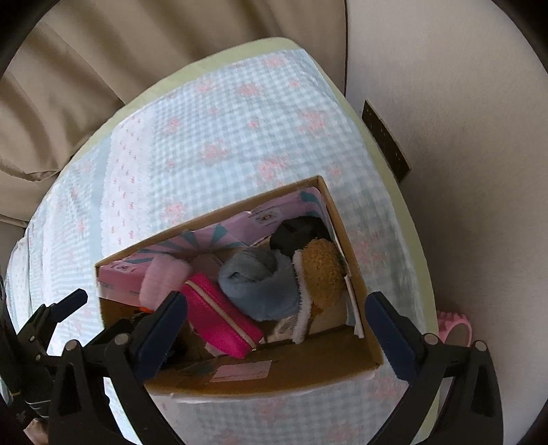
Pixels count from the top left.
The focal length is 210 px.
Who's closer to the camera, the spot at pixel x=294, y=278 or the spot at pixel x=370, y=189? -> the spot at pixel x=294, y=278
quick q: the spot at pixel x=236, y=353 under 10 centimeters from the cam? Return a boolean. -> false
which of the spot at pixel x=227, y=203 and the spot at pixel x=246, y=376 does the camera see from farther away -> the spot at pixel x=227, y=203
